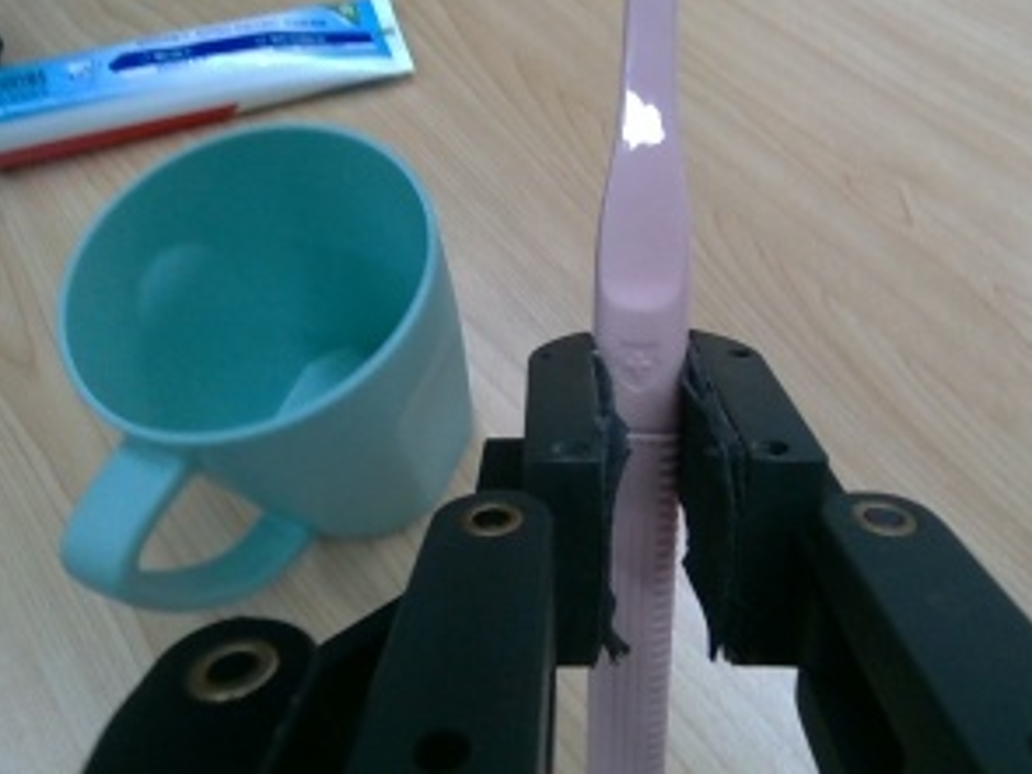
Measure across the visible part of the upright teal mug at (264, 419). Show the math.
Real size ≈ 12.2 cm
Edges: (260, 128), (267, 583)
Size in pixels = √((267 − 260)² + (583 − 128)²) = 455 px
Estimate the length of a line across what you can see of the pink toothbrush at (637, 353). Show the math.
Real size ≈ 1.1 cm
Edges: (595, 352), (682, 355)
Size in pixels = √((682 − 595)² + (355 − 352)²) = 87 px
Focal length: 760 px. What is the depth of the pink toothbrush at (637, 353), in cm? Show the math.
Distance = focal length × real size / size in pixels = 760 × 1.1 / 87 = 9.6 cm
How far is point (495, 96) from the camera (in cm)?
33.7
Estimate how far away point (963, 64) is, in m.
0.334
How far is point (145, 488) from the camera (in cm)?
15.7
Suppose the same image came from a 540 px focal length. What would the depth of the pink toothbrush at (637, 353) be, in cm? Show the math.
Distance = focal length × real size / size in pixels = 540 × 1.1 / 87 = 6.8 cm
